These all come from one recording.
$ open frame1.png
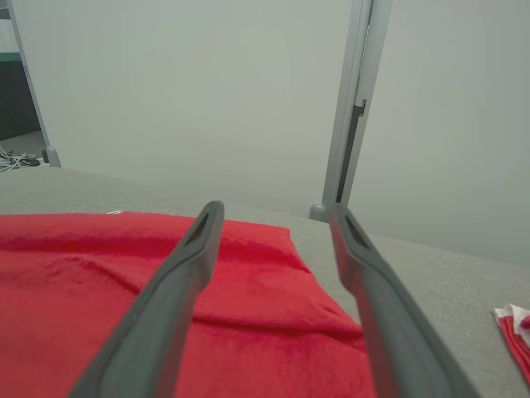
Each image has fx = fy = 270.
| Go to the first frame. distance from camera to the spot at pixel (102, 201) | 40.2 centimeters. |
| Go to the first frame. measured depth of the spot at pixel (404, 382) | 5.1 centimeters. |
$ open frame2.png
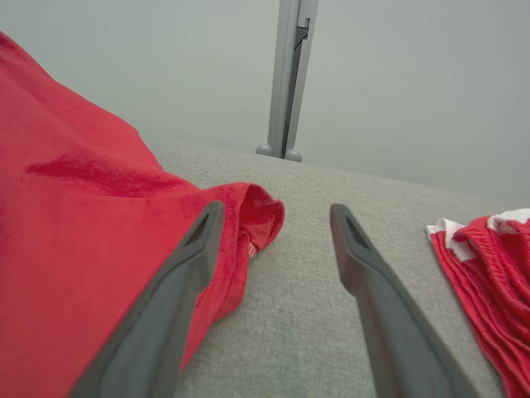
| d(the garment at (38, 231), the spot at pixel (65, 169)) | 5.9 centimeters. |
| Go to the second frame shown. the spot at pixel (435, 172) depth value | 56.4 centimeters. |
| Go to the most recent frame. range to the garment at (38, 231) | 18.4 centimeters. |
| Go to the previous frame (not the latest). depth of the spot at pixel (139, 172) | 86.9 centimeters. |
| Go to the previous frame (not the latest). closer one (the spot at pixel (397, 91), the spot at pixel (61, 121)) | The spot at pixel (397, 91). |
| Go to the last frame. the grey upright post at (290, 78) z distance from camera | 55.2 centimeters. |
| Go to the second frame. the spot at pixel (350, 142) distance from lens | 58.0 centimeters. |
